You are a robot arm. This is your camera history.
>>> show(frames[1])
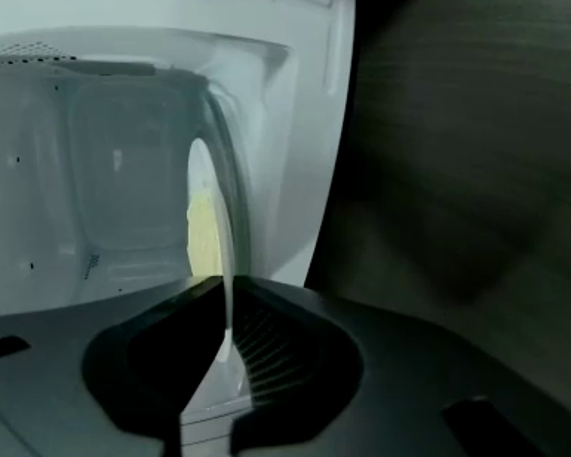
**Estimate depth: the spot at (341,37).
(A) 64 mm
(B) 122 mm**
A

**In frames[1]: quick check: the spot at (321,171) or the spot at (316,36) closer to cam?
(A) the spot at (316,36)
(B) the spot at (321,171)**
A

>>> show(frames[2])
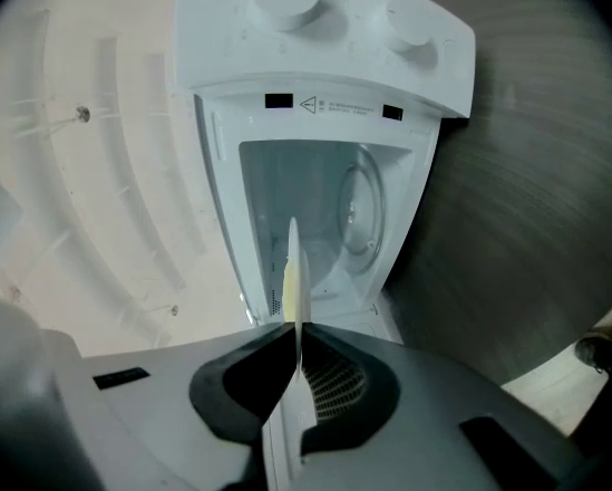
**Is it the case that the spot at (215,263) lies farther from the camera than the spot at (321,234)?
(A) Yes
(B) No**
A

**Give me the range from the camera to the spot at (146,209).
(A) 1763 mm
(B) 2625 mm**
B

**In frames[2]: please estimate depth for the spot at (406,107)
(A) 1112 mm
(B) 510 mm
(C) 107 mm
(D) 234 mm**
C

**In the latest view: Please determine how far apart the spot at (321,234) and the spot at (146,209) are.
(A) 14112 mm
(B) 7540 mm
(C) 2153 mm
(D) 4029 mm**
D

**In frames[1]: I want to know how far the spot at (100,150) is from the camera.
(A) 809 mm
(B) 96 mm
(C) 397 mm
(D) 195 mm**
D

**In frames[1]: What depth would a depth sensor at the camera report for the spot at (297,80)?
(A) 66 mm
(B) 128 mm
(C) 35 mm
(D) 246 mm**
A

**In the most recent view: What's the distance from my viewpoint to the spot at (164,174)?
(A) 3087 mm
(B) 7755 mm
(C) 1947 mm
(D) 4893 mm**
A

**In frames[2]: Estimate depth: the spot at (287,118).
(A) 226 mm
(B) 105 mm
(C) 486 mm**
B

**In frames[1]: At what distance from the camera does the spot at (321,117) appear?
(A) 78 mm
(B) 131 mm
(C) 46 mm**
A

